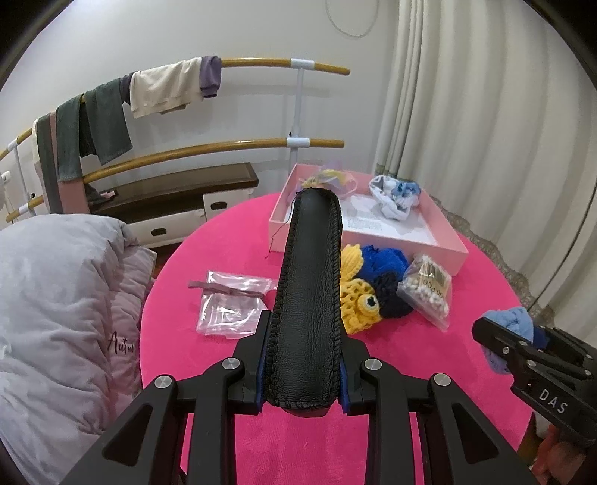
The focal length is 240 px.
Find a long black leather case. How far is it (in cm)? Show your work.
Location: (310, 291)
Opposite edges: (275, 298), (339, 301)
Size in pixels = √((339 − 275)² + (301 − 298)²) = 64 px
Physical size ≈ 2.8 cm
Distance = focal length × physical size / size in pixels = 240 × 2.8 / 64 = 10.5 cm
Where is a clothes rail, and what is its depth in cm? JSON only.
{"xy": [258, 63], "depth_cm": 95.9}
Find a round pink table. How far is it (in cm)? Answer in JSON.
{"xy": [231, 239], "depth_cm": 39.4}
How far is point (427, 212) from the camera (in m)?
0.496
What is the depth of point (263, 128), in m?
1.518
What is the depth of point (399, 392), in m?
0.060
